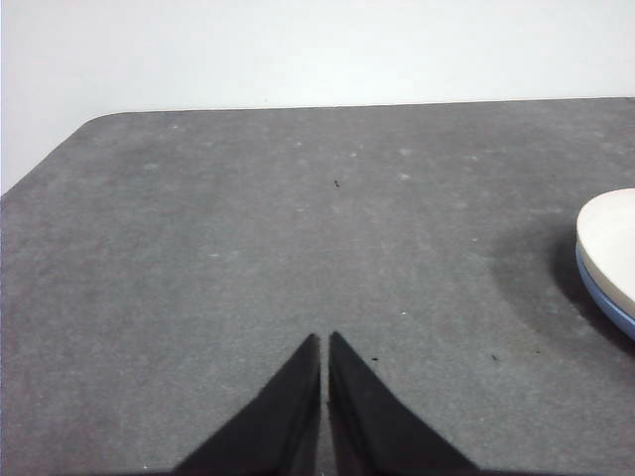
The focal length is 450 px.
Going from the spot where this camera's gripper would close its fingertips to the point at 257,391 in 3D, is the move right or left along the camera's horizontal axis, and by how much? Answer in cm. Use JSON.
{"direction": "left", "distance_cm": 3.9}

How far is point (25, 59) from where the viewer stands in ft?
2.06

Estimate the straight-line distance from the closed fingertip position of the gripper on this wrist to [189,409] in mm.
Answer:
157

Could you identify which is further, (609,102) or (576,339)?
(609,102)

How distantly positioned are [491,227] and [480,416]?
20.4cm

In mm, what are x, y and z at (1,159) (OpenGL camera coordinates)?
(-500, 123, -698)

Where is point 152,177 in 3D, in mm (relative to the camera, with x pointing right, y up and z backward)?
(-189, 68, -495)

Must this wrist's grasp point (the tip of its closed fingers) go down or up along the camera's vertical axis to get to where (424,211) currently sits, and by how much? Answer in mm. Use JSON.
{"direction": "up", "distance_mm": 55}

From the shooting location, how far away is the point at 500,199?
1.467 feet

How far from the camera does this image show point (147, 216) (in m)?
0.42

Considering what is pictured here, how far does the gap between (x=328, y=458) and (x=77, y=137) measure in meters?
0.56

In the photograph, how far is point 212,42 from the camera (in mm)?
641

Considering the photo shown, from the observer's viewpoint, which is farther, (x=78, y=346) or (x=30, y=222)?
(x=30, y=222)

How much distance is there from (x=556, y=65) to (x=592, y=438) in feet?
2.11

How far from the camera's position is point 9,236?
39.3 centimetres

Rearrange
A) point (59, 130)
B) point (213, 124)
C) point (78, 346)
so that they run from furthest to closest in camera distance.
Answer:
point (59, 130), point (213, 124), point (78, 346)

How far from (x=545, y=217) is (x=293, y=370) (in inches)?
15.17

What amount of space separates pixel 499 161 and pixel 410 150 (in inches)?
4.11

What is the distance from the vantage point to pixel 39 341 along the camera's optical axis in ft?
0.95

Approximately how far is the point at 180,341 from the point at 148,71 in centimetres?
50.6

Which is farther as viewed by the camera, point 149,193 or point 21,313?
point 149,193

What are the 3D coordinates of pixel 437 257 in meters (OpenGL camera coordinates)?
(0.091, -0.015, -0.364)

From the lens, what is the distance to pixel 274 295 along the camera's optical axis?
1.068 ft

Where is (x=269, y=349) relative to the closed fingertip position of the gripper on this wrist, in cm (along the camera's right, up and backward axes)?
(-3.6, -4.0, -15.8)

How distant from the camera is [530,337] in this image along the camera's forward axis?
28.9 centimetres

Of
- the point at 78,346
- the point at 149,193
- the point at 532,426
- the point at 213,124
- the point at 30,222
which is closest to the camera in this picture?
the point at 532,426

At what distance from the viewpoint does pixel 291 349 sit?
281 millimetres
